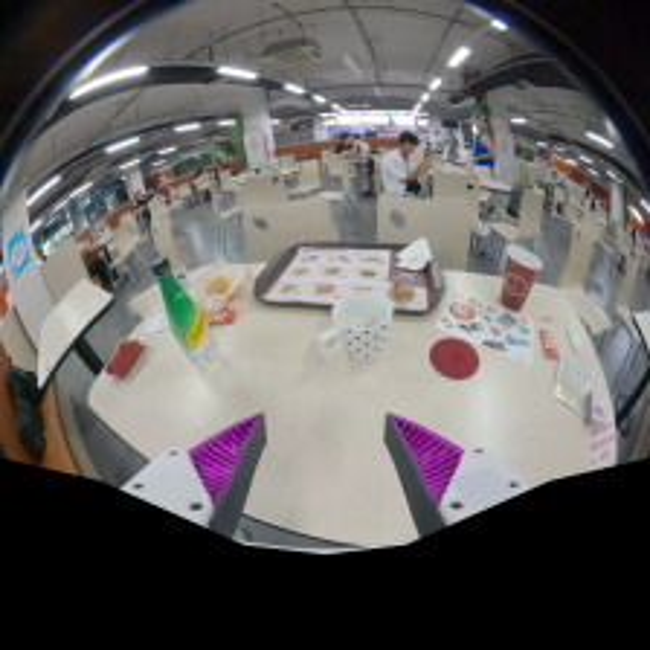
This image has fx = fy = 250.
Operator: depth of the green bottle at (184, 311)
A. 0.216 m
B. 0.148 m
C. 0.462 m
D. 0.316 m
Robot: D
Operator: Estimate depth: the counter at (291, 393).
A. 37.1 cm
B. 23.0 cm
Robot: A
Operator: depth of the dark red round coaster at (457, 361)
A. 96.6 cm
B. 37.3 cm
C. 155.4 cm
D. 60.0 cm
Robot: B
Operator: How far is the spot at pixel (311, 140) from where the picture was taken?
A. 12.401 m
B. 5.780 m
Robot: B
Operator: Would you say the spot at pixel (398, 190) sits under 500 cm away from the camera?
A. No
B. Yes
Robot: B
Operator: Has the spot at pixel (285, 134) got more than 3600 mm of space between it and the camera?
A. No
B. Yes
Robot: B
